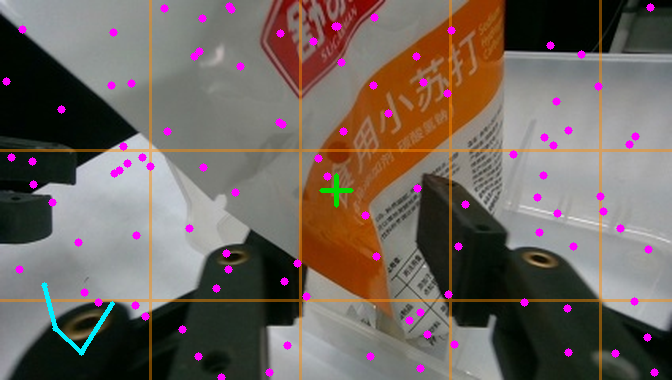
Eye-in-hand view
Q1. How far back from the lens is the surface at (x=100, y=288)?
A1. The estimated depth of the surface at (x=100, y=288) from the camera is 23.0 cm.

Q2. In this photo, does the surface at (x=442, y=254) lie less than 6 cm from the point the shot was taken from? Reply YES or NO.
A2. NO

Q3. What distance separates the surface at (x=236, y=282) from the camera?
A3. Along the camera's viewing axis, the surface at (x=236, y=282) is 6.5 cm out.

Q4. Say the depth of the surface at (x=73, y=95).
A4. Measured from the camera, the surface at (x=73, y=95) is 90.0 cm away.

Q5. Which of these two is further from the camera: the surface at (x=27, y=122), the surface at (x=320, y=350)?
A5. Ranking the surface at (x=27, y=122) and the surface at (x=320, y=350) by depth, the farther comes out as the surface at (x=27, y=122).

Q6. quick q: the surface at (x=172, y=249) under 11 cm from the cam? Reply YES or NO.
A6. NO

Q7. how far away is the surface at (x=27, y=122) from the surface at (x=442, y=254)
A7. Measured point to point, the surface at (x=442, y=254) and the surface at (x=27, y=122) are 109.4 cm apart.

